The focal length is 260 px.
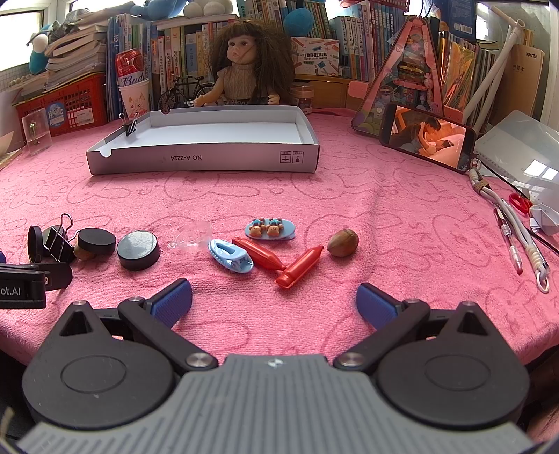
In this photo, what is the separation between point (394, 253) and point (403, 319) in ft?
0.43

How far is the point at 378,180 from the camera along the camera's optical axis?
0.29m

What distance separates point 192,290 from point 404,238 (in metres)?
0.17

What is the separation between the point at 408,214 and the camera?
0.24 metres

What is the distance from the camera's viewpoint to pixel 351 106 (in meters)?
0.58

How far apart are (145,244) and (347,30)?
2.103 feet

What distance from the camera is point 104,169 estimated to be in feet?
0.93

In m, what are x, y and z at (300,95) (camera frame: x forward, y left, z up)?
(0.529, -0.055, 0.281)

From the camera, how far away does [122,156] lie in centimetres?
27.6

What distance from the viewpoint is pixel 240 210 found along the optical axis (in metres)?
0.24

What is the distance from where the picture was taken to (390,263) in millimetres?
183

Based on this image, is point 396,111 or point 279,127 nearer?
point 396,111

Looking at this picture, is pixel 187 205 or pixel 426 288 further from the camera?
pixel 187 205

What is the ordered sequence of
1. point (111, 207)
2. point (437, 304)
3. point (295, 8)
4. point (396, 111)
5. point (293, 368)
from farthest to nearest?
1. point (295, 8)
2. point (396, 111)
3. point (111, 207)
4. point (437, 304)
5. point (293, 368)

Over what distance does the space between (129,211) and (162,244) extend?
0.07 m

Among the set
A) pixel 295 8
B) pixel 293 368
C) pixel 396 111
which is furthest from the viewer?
pixel 295 8

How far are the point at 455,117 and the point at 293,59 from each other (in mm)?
385

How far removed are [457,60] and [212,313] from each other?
774 mm

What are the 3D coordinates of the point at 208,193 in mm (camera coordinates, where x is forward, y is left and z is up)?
(258, 69, 30)

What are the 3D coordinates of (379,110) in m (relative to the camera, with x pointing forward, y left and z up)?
(0.417, -0.188, 0.204)

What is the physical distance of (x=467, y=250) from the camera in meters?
0.20

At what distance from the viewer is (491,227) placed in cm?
22.4

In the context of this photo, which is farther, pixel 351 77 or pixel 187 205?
pixel 351 77
